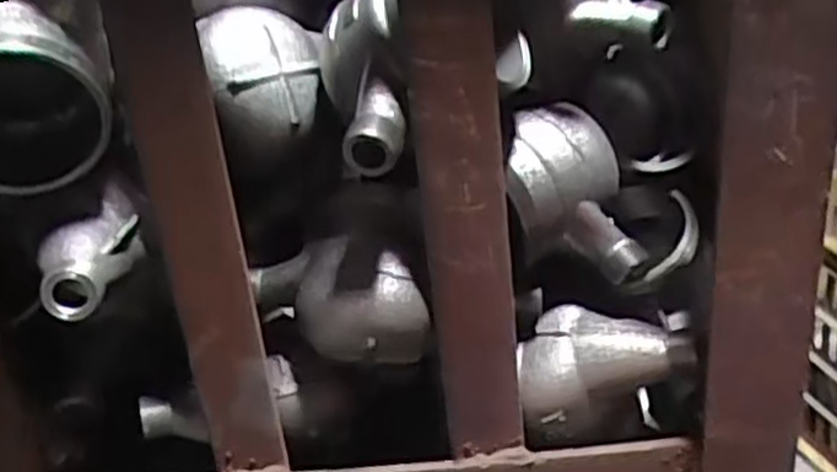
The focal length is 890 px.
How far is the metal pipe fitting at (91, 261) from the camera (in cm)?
41.3
